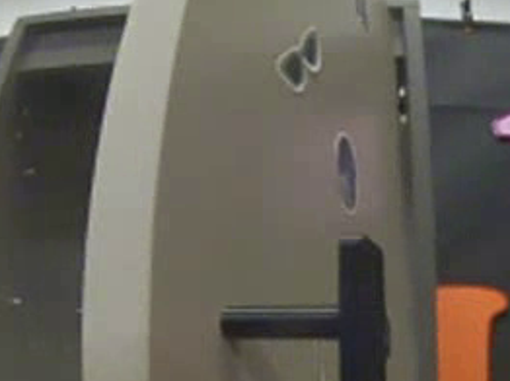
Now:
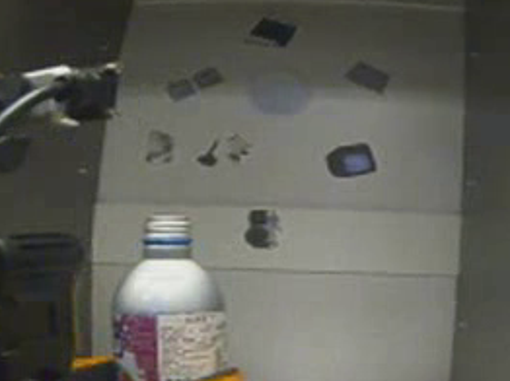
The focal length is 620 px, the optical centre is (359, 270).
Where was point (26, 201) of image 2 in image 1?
[33, 334]
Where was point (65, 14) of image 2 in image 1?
[53, 186]
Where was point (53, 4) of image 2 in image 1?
[41, 187]
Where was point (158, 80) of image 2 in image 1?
hidden
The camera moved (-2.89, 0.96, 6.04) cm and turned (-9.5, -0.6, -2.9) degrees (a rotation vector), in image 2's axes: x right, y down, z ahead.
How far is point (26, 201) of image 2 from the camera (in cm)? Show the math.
Match in image 1: (33, 334)
Lens distortion: too large to triangulate
Estimated depth ≈ 17.5 cm
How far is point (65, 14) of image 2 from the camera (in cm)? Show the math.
Match in image 1: (53, 186)
Lens distortion: too large to triangulate
Estimated depth ≈ 17.6 cm
